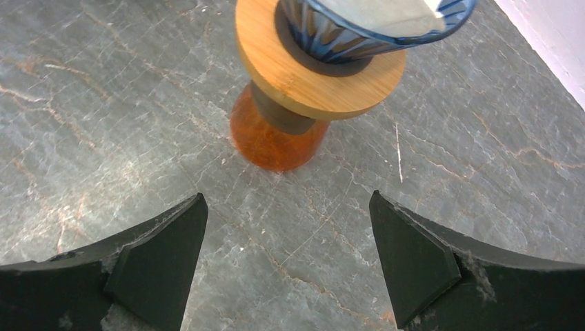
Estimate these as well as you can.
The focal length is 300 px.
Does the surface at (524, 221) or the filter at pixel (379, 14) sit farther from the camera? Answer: surface at (524, 221)
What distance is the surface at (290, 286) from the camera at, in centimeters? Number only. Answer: 26.1
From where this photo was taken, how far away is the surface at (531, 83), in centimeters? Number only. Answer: 41.9
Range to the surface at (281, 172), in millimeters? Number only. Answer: 285
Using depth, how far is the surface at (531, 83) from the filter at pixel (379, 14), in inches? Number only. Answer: 18.1
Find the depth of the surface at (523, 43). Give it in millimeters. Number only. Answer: 438
